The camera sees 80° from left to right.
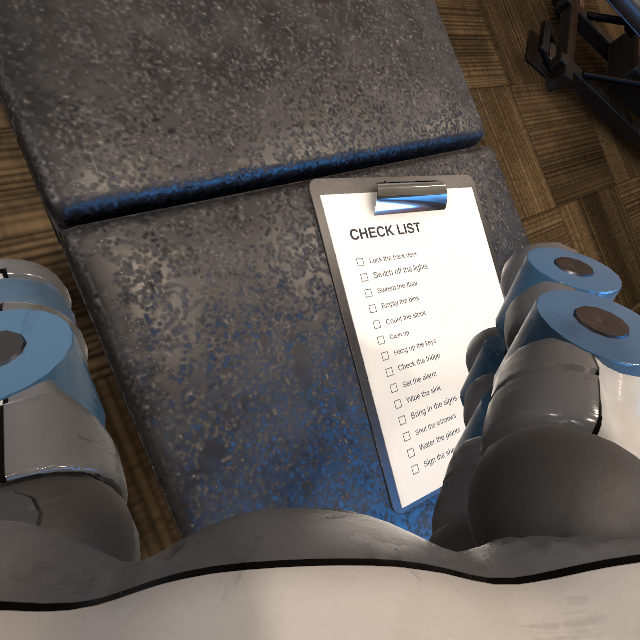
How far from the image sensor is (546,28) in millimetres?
1503

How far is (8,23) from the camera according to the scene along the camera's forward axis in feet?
0.897

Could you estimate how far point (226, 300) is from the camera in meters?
0.308

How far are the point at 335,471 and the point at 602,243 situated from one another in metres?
1.729

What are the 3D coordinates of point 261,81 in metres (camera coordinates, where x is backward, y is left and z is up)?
(-0.356, 0.055, 0.223)

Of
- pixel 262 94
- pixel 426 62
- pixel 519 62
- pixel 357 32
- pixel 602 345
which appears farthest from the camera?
pixel 519 62

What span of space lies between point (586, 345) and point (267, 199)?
0.312m

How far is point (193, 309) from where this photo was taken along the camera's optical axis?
296 mm

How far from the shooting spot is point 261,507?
29.4cm

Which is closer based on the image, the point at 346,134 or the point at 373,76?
the point at 346,134

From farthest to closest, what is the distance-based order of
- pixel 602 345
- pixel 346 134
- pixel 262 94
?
pixel 346 134 → pixel 262 94 → pixel 602 345

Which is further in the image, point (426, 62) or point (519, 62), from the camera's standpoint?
point (519, 62)

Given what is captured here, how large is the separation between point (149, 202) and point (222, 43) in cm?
16.8

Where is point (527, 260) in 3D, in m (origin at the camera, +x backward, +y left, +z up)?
(-0.094, -0.051, 0.015)

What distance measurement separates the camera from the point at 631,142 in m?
1.721

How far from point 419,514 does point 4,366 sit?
0.366 meters

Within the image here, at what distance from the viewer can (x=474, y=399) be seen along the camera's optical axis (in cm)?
10.5

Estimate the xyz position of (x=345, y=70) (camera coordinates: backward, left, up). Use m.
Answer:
(-0.404, -0.027, 0.265)

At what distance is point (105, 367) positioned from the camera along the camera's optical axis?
71.3 cm

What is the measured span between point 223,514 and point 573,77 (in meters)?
2.001

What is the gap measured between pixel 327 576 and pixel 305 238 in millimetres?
334

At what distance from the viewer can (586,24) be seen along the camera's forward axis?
1.648 meters

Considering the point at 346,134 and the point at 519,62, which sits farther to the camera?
the point at 519,62
